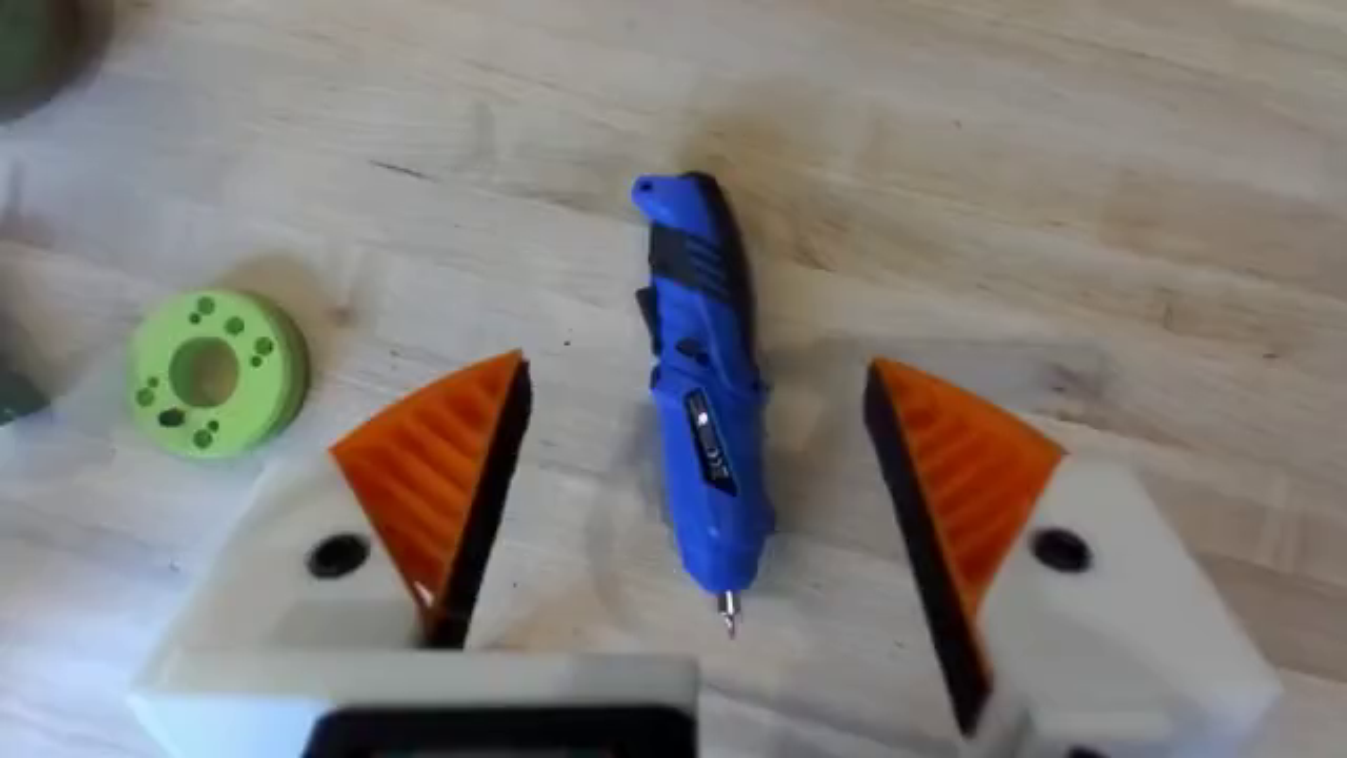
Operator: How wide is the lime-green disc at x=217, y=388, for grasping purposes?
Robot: 3.5 inches
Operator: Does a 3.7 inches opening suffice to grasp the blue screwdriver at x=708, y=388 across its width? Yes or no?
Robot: yes
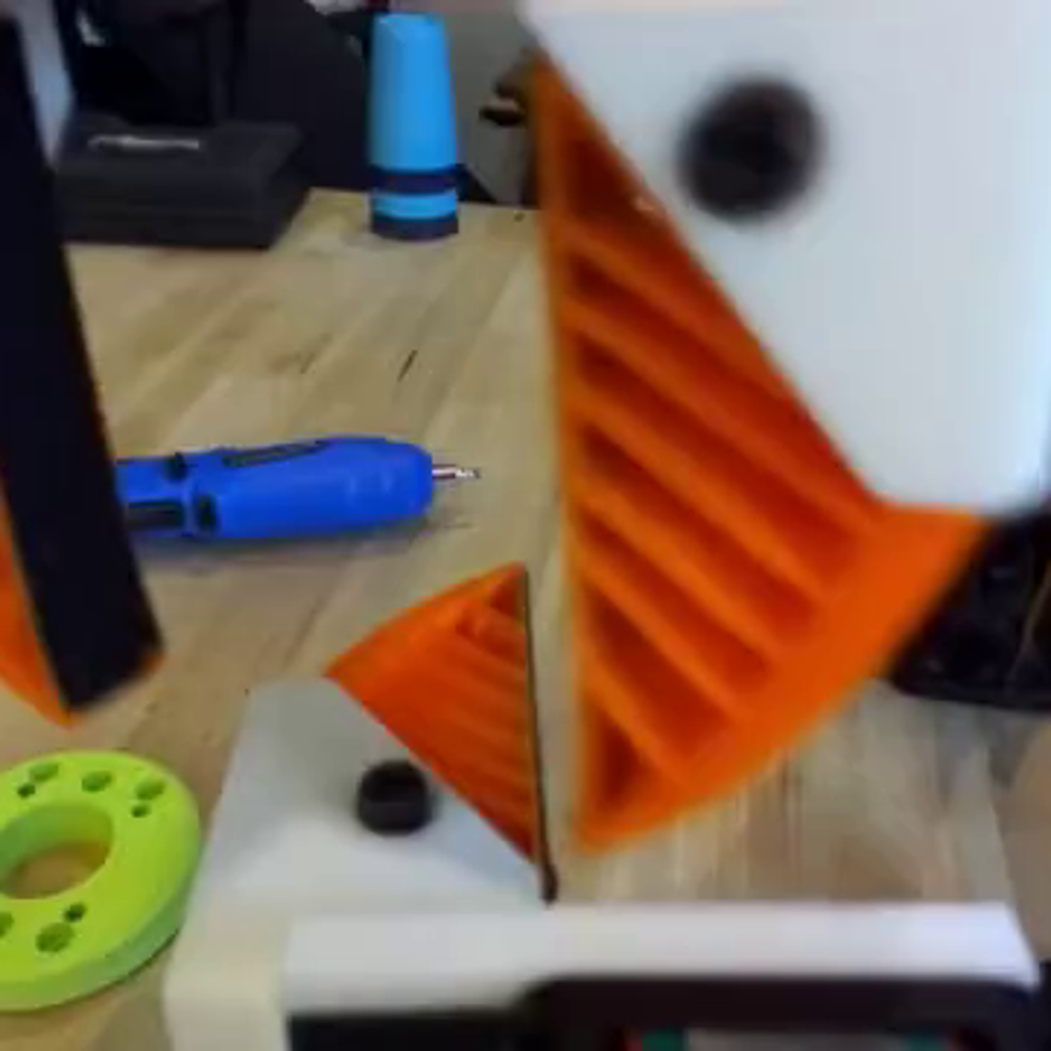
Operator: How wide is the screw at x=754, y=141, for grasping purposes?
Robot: 0.4 inches
